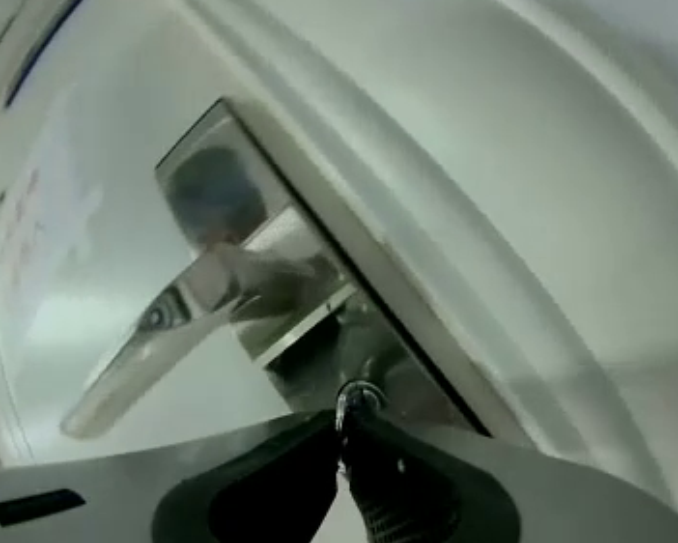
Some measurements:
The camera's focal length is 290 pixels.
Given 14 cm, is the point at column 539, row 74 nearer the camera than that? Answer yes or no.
yes
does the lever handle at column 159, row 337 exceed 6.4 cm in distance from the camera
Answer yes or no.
yes
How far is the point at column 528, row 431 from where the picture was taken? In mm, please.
around 103 mm
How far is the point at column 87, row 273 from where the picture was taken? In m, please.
around 0.206 m
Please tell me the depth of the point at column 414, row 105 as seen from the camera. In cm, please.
around 10.1 cm
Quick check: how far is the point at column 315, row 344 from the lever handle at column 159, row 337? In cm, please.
around 6.8 cm
